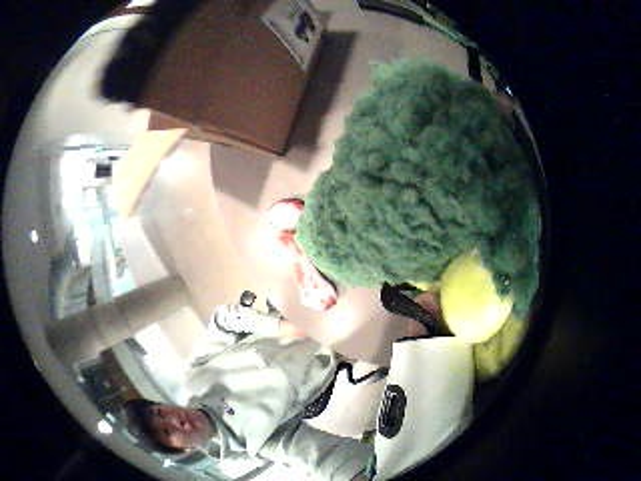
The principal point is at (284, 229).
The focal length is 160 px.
farther object (the spot at pixel <295, 215> | the spot at pixel <225, 349>): spot at pixel <225, 349>
the spot at pixel <295, 215> / the spot at pixel <269, 367> distance (centimeters): 45.6
range to the spot at pixel <235, 333> (centimeters): 49.0
shallower of the spot at pixel <323, 301> and the spot at pixel <269, 367>: spot at pixel <323, 301>
far object the spot at pixel <303, 265> vs the spot at pixel <265, 355>: spot at pixel <265, 355>
